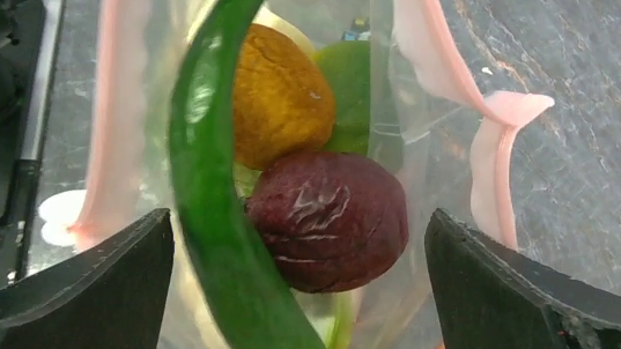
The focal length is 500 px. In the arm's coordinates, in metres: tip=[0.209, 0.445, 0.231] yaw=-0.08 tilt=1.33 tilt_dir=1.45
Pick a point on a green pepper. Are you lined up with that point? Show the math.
Green pepper: pixel (275, 342)
Spot straight below the gripper: (293, 231)
Error right in the image ≈ -0.004 m
Error up in the image ≈ -0.033 m
Image right, in the arm's axes = (cos(yaw), sin(yaw)) = (cos(-0.08), sin(-0.08)) = (0.997, -0.080)
Image up, in the arm's axes = (-sin(yaw), cos(yaw)) = (0.080, 0.997)
Move = error right × image right + error up × image up = -0.004 × (0.997, -0.080) + (-0.033) × (0.080, 0.997) = (-0.007, -0.033) m
New position = tip + move = (0.209, 0.445) + (-0.007, -0.033) = (0.202, 0.412) m
Distance to move = √((-0.007)² + (-0.033)²) = 0.034 m
Lined up (within 0.02 m)? 0.034 ≥ 0.02, so no
